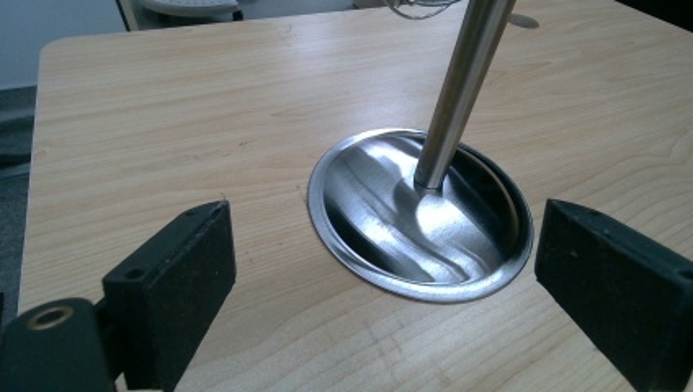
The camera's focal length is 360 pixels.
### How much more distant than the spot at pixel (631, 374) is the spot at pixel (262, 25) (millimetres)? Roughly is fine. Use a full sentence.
The spot at pixel (262, 25) sits deeper in the scene than the spot at pixel (631, 374), by 333 mm.

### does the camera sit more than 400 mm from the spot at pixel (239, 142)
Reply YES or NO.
NO.

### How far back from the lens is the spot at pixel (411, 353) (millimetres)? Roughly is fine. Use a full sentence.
Seen from the camera, the spot at pixel (411, 353) lies at a depth of 170 mm.

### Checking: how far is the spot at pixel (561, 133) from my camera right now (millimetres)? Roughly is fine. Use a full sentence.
From where the picture was taken, the spot at pixel (561, 133) is about 309 mm away.

